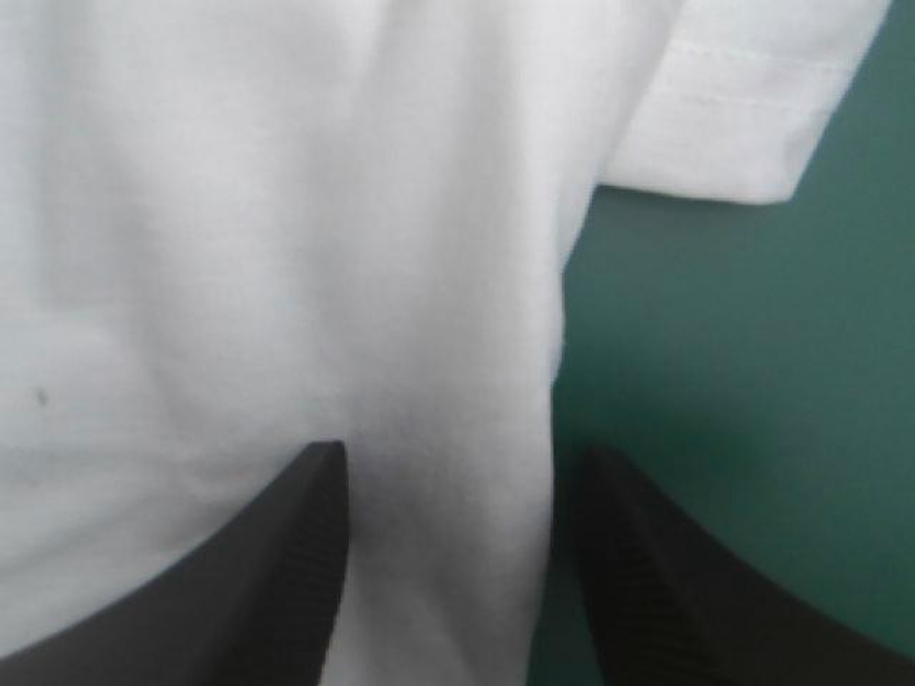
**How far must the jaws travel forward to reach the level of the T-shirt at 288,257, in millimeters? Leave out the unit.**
11

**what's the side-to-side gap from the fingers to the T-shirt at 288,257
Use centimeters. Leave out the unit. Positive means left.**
3.0

